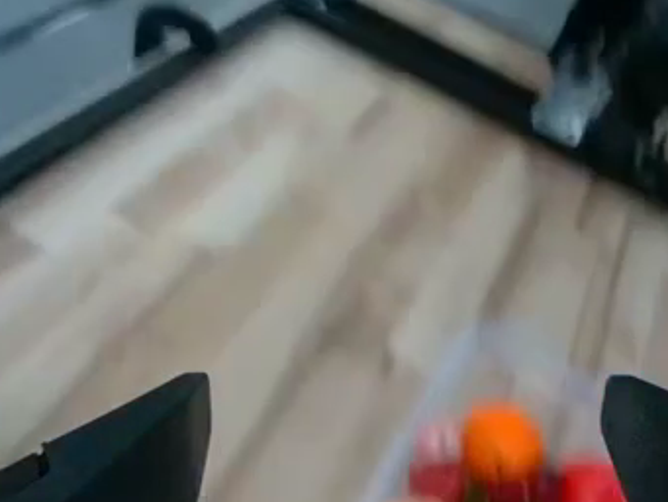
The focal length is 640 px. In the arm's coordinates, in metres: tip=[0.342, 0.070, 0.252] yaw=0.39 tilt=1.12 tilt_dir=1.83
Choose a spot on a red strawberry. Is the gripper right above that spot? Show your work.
Red strawberry: pixel (435, 479)
Spot straight below the gripper: below the image
Gap right in the image ≈ 0.094 m
Gap up in the image ≈ 0.103 m
Image right, in the arm's axes = (cos(yaw), sin(yaw)) = (cos(0.39), sin(0.39)) = (0.925, 0.380)
Image up, in the arm's axes = (-sin(yaw), cos(yaw)) = (-0.380, 0.925)
Move = gap right × image right + gap up × image up = 0.094 × (0.925, 0.380) + 0.103 × (-0.380, 0.925) = (0.048, 0.131) m
New position = tip + move = (0.342, 0.070) + (0.048, 0.131) = (0.390, 0.201) m
Length of the move = √(0.048² + 0.131²) = 0.140 m
Lined up (within 0.02 m)? 0.140 ≥ 0.02, so no
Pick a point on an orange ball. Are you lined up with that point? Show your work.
Orange ball: pixel (500, 438)
Spot straight below the gripper: below the image
Gap right in the image ≈ 0.131 m
Gap up in the image ≈ 0.127 m
Image right, in the arm's axes = (cos(yaw), sin(yaw)) = (cos(0.39), sin(0.39)) = (0.925, 0.380)
Image up, in the arm's axes = (-sin(yaw), cos(yaw)) = (-0.380, 0.925)
Move = gap right × image right + gap up × image up = 0.131 × (0.925, 0.380) + 0.127 × (-0.380, 0.925) = (0.073, 0.167) m
New position = tip + move = (0.342, 0.070) + (0.073, 0.167) = (0.415, 0.237) m
Length of the move = √(0.073² + 0.167²) = 0.182 m
Lined up (within 0.02 m)? 0.182 ≥ 0.02, so no
